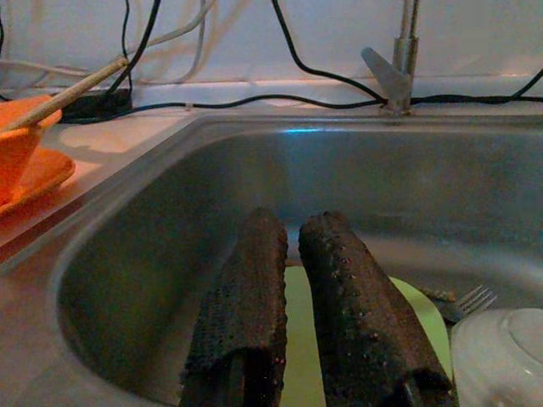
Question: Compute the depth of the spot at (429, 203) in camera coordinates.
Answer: 41.9 centimeters.

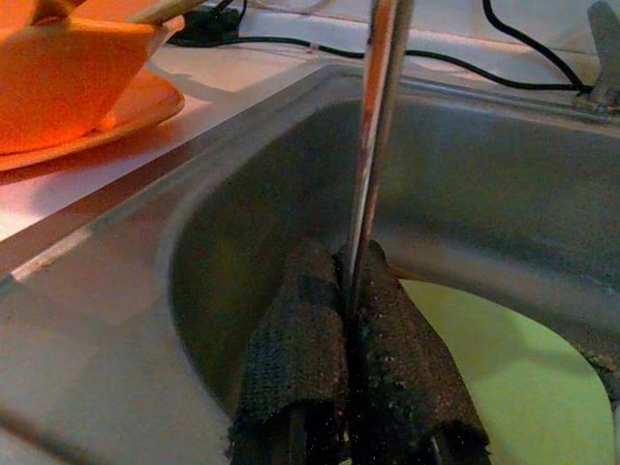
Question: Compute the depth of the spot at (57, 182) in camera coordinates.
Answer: 17.6 centimeters.

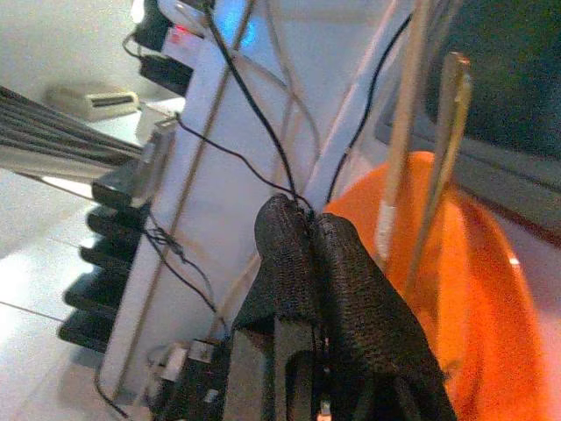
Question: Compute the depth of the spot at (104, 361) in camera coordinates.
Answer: 62.9 centimeters.

